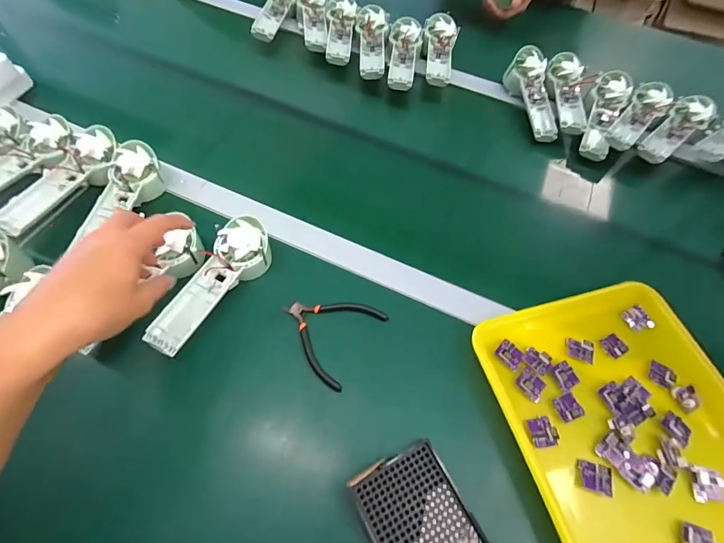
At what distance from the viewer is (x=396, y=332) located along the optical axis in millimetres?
513

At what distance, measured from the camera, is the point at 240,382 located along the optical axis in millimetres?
495

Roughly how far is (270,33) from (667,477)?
0.844 meters

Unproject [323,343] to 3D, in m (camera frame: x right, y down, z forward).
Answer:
(-0.055, 0.103, 0.531)

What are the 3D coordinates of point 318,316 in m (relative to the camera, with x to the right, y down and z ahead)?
(-0.062, 0.065, 0.532)

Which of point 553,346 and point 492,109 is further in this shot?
point 492,109

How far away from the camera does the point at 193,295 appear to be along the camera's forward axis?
42.2cm

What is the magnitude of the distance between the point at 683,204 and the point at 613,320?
38.0 cm

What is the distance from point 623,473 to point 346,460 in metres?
0.310

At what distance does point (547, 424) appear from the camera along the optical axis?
0.385m

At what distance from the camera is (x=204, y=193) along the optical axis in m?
0.528

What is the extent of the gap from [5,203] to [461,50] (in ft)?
2.915

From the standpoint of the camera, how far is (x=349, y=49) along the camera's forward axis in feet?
2.149

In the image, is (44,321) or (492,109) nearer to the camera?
(44,321)

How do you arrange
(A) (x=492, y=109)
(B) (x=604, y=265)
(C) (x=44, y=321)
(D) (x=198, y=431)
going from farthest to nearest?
(B) (x=604, y=265) → (A) (x=492, y=109) → (D) (x=198, y=431) → (C) (x=44, y=321)

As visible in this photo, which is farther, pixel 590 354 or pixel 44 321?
pixel 590 354

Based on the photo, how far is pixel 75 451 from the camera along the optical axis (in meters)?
0.383

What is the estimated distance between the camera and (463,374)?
0.457m

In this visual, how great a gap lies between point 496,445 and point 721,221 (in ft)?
1.875

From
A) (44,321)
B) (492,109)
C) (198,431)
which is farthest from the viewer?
(492,109)

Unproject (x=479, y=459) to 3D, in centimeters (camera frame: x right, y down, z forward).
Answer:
(13.3, 21.3, 42.1)

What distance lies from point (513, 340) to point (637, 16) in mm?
2071

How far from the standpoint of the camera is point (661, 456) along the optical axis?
14.78 inches
